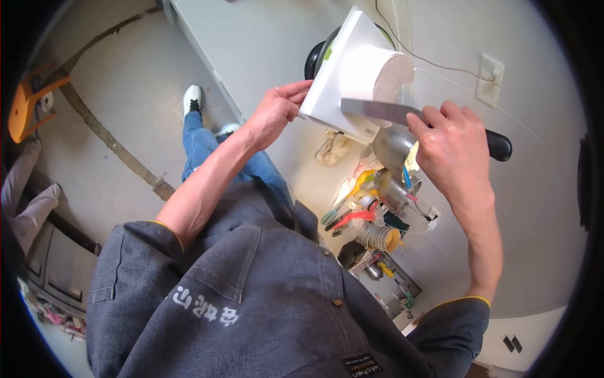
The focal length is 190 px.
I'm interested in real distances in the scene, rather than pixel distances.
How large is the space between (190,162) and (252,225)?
1.050 ft

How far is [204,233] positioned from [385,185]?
0.87 metres

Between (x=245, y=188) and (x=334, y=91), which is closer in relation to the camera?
(x=334, y=91)

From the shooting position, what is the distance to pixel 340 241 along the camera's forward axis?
1287 millimetres

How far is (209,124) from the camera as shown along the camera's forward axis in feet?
3.58

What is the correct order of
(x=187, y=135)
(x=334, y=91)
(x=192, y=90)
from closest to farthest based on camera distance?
1. (x=334, y=91)
2. (x=187, y=135)
3. (x=192, y=90)

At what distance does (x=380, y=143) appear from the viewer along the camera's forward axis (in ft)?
2.11

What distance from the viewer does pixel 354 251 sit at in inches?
50.78

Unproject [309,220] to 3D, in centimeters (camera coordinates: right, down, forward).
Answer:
(3.2, 9.7, 50.0)

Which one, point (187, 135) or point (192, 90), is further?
point (192, 90)

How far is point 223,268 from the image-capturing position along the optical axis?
181 millimetres

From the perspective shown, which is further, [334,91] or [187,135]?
[187,135]

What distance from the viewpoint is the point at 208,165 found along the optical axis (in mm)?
273

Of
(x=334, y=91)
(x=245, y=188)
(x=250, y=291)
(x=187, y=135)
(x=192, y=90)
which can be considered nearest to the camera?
(x=250, y=291)

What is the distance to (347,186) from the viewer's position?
0.84 m

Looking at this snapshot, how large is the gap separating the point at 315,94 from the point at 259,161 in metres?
0.43

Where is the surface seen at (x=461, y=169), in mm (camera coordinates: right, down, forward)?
(168, -15, 144)

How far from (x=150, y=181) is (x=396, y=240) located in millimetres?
1797

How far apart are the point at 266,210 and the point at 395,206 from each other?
723 millimetres

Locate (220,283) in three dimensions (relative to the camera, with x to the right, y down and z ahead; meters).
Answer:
(-0.079, 0.103, 0.170)

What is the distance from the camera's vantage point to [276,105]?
0.28 metres

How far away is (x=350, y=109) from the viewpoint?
391mm

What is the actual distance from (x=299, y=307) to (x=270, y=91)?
31.9cm
